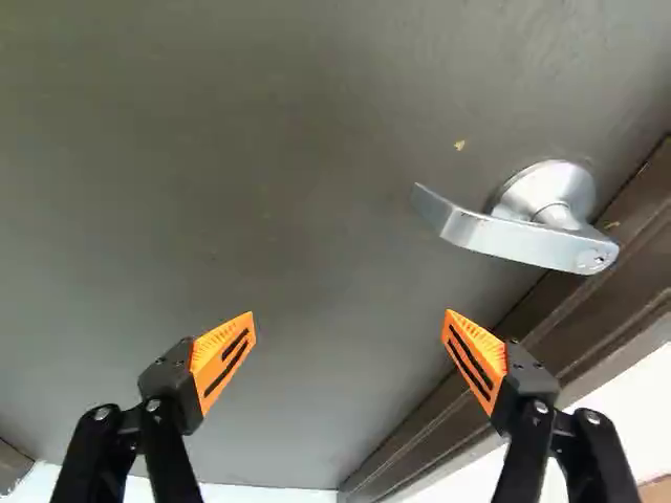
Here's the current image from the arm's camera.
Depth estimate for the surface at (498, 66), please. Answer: ~0.161 m
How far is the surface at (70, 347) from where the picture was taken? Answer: ~0.317 m
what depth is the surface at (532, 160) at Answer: ~0.196 m
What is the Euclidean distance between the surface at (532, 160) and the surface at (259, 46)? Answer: ~0.211 m
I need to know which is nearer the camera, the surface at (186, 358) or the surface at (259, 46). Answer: the surface at (186, 358)
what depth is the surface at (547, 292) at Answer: ~0.261 m
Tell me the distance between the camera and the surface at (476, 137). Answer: ~0.186 m
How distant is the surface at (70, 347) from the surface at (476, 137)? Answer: ~0.514 m
